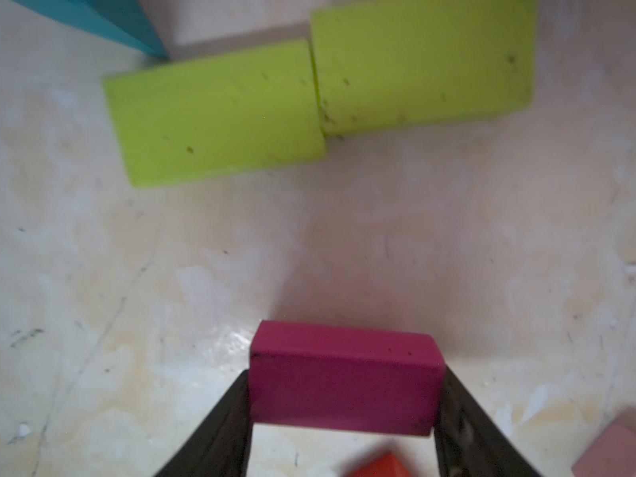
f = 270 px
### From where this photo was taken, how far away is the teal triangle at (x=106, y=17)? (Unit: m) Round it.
0.07 m.

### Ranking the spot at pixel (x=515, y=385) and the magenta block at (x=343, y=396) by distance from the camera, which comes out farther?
The spot at pixel (x=515, y=385).

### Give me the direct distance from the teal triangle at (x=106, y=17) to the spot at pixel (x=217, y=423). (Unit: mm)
101 mm.

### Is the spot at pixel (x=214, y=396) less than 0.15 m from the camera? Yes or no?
Yes.

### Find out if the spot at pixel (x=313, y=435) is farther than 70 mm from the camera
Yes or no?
Yes.

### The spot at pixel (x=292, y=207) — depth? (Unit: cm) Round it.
10 cm.

